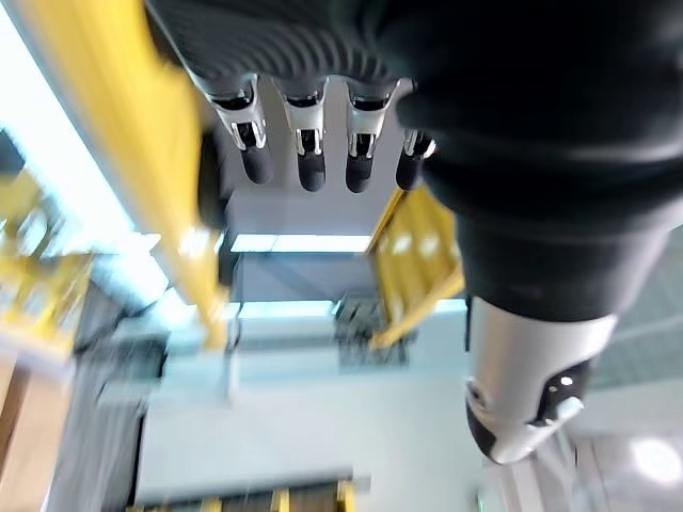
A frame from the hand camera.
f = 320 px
### Estimate how far from the lens the point at [453, 107] is. Answer in a sentence.
The picture puts the point at [453, 107] at a depth of 6.6 cm.

### Distance from camera: which is greater, the point at [411, 106] or the point at [557, 347]? Answer in a sentence.
Between the point at [411, 106] and the point at [557, 347], the greater distance from the camera belongs to the point at [557, 347].

### What's the depth of the point at [88, 91] in this frame? Answer in a sentence.
From where the picture was taken, the point at [88, 91] is about 27.4 cm away.

### Looking at this photo, what's the depth of the point at [485, 250]? Answer in a sentence.
The camera depth at the point at [485, 250] is 8.6 cm.

### Along the viewing direction, how far away is the point at [397, 68]? Answer in a sentence.
In camera coordinates, the point at [397, 68] has a depth of 6.8 cm.

### what depth is the point at [524, 139] at
Answer in a sentence.
The depth of the point at [524, 139] is 6.1 cm.

